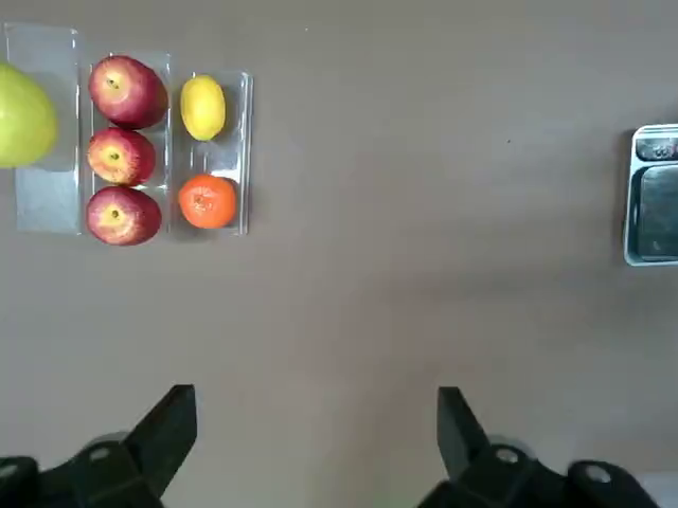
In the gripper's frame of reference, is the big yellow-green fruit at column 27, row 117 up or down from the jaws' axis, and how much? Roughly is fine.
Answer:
up by 6 in
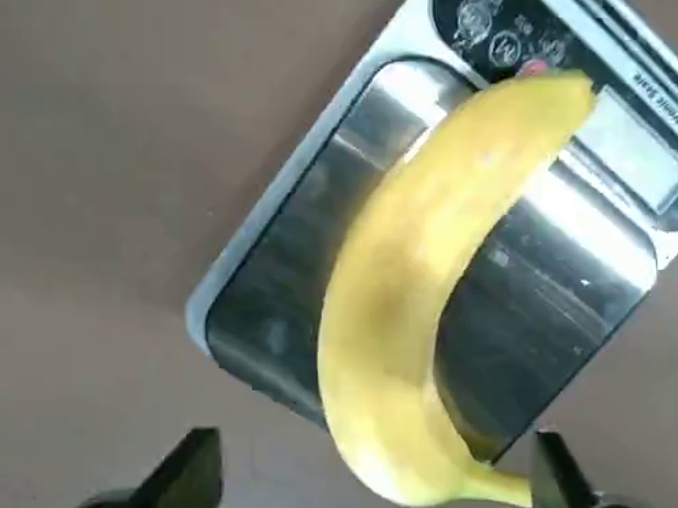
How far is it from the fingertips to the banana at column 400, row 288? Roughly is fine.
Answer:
2 in
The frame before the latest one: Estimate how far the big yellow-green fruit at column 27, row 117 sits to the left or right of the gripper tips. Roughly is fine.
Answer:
left by 12 in
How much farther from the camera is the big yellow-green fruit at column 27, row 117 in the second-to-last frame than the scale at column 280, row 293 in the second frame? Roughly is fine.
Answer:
8 in
